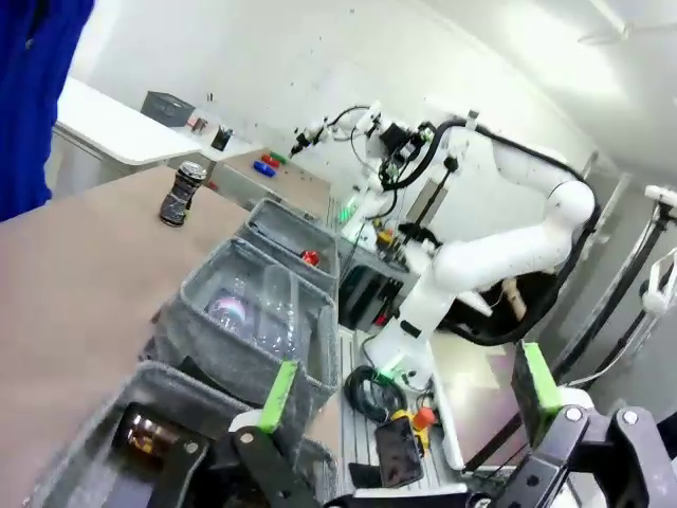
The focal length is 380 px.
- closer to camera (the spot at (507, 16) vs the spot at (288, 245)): the spot at (288, 245)
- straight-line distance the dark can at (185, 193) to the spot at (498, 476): 90.3 cm
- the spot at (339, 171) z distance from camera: 300.1 cm
